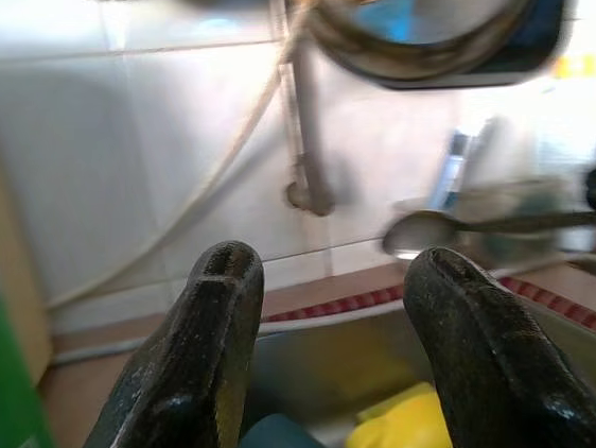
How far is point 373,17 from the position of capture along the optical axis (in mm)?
402

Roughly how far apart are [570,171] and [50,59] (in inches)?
22.00

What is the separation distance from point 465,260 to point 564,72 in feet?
1.677

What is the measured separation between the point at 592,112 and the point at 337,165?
0.933ft

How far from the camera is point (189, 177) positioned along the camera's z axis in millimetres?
452

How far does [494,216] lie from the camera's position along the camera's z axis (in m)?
0.457

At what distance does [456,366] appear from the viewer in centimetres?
7.8

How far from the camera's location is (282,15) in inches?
17.09

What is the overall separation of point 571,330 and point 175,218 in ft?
1.318

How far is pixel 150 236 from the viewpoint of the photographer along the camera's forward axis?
452 mm

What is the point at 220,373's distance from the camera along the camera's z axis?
61mm

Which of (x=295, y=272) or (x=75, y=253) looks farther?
(x=295, y=272)

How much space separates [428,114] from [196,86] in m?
0.272

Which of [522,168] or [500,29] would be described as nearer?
[500,29]

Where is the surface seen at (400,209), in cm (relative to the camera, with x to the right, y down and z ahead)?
(12.8, -1.7, 53.1)

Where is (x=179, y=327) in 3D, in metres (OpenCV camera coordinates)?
(-0.018, 0.016, 0.065)

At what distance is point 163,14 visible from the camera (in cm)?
41.7

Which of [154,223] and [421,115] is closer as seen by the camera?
[154,223]

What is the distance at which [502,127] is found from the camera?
1.793 ft

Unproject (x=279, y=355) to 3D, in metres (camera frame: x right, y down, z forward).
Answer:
(-0.019, 0.133, 0.427)

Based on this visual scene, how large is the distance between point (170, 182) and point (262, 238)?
0.119 metres
